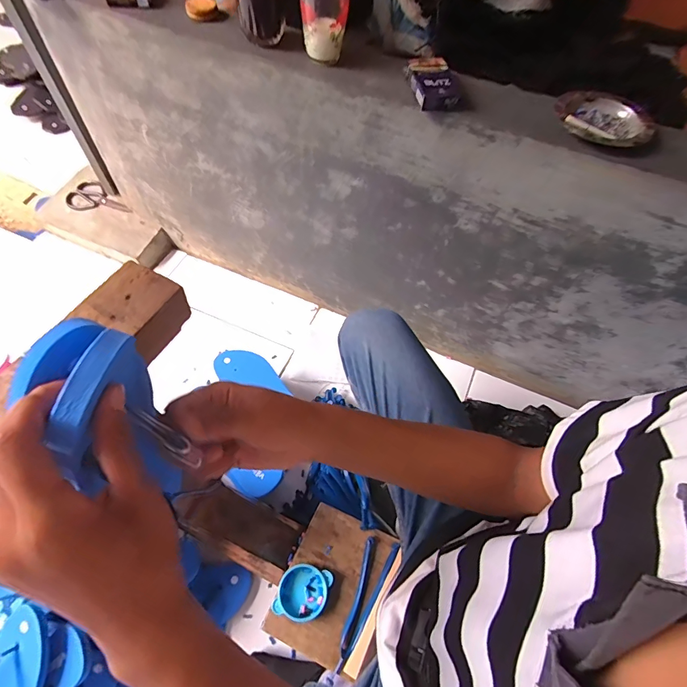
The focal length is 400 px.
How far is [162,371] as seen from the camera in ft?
2.916

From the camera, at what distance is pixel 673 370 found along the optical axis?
2.218ft

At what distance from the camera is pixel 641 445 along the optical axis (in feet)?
0.861

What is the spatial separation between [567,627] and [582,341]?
0.614 m

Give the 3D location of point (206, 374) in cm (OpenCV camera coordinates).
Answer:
(-30.3, 6.9, 88.8)

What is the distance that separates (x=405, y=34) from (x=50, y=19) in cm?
119.1

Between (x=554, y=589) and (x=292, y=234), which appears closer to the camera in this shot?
(x=554, y=589)

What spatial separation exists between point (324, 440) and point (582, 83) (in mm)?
1802

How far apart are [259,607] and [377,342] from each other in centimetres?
50.2

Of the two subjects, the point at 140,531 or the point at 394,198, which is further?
the point at 394,198

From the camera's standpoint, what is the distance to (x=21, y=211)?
1292mm

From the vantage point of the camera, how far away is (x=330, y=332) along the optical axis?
3.029ft

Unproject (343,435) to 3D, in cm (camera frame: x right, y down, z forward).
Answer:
(0.0, 7.8, 34.2)

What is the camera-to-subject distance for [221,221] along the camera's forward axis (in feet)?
2.967

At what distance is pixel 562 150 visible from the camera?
0.493m

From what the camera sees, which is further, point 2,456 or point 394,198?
point 394,198

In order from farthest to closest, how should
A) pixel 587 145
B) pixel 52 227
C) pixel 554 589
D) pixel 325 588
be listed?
pixel 52 227 > pixel 325 588 > pixel 587 145 > pixel 554 589

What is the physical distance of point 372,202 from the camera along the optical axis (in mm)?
678

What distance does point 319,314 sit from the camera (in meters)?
0.952

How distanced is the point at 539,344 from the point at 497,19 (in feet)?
4.136

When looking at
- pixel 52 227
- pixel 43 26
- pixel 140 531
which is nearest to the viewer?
pixel 140 531

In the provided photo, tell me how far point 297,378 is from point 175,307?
0.585 metres

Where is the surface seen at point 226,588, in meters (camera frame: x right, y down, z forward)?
(-0.193, 0.403, 0.660)
